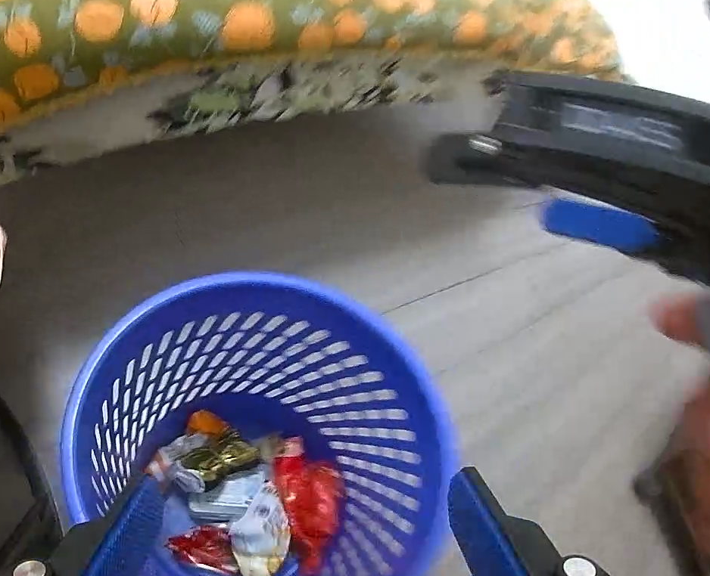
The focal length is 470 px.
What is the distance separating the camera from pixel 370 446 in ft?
1.263

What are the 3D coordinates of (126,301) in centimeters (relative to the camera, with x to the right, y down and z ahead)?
(-29.8, 1.0, 55.4)

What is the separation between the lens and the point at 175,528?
0.396 meters

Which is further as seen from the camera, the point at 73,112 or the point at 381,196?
the point at 381,196

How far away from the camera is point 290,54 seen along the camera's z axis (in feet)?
1.376

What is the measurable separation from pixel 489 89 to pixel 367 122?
0.280 metres

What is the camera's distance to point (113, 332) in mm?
267

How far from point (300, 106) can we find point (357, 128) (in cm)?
34.2

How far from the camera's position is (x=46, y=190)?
2.011 ft

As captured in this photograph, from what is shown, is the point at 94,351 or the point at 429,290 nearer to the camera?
the point at 94,351

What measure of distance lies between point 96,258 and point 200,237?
15.6 cm

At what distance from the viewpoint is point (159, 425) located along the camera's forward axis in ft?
1.326

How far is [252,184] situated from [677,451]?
0.921 m

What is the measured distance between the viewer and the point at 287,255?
684 mm

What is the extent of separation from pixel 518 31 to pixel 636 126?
63.1 cm

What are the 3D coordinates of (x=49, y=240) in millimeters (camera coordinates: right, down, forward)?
(-435, -87, 565)

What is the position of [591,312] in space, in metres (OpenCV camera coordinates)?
(0.494, 0.034, 0.877)

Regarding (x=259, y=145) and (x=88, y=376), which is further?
(x=259, y=145)

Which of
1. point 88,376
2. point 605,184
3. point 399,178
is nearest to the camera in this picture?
point 605,184

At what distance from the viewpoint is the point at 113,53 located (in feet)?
1.038

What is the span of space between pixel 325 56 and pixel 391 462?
15.89 inches

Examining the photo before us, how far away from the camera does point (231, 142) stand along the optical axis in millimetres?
796

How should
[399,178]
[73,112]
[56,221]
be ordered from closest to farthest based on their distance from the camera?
[73,112] < [56,221] < [399,178]
